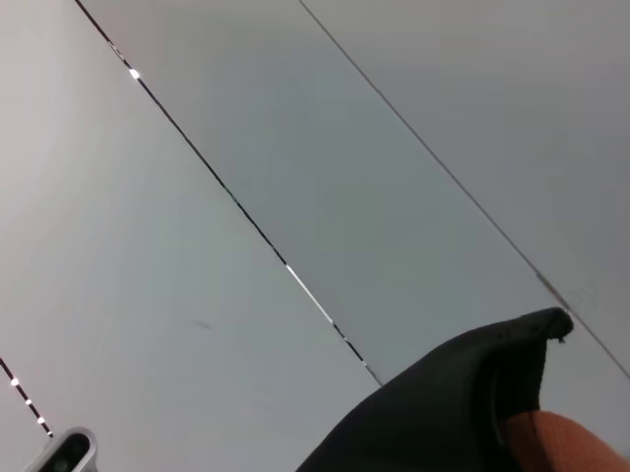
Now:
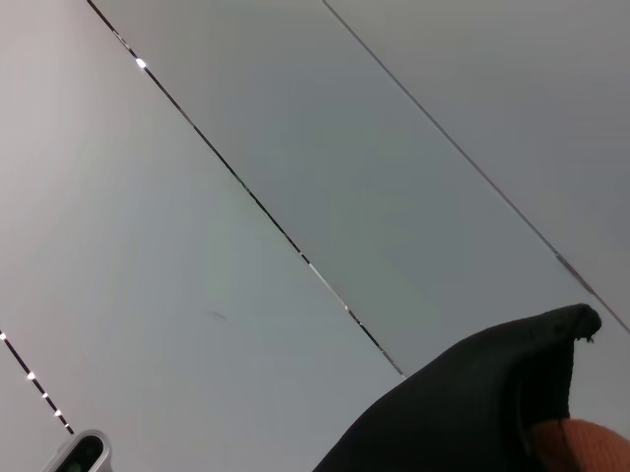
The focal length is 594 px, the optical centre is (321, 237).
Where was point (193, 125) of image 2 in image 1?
[184, 136]
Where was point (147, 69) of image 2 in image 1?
[140, 80]
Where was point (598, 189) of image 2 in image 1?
[577, 210]
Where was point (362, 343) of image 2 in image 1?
[346, 356]
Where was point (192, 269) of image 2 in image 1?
[179, 279]
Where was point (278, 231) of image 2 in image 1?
[265, 243]
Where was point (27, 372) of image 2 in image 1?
[10, 378]
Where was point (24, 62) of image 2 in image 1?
[18, 69]
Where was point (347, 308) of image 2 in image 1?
[332, 322]
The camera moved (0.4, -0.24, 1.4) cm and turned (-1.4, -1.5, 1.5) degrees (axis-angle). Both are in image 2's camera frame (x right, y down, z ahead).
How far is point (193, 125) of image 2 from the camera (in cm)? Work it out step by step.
Same point in image 1: (184, 136)
Lens distortion: small
Without the rotation = (184, 136) rotated by (1.4, 1.5, -1.5) degrees = (197, 125)
Shift in x = 197 − 193 = 4 px, too small to triangulate
Depth by eye ≈ 98.3 cm
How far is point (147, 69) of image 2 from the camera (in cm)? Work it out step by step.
Same point in image 1: (140, 80)
Lens distortion: small
Without the rotation = (140, 80) rotated by (1.4, 1.5, -1.5) degrees = (152, 70)
Shift in x = 152 − 147 = 5 px, too small to triangulate
Depth by eye ≈ 99.3 cm
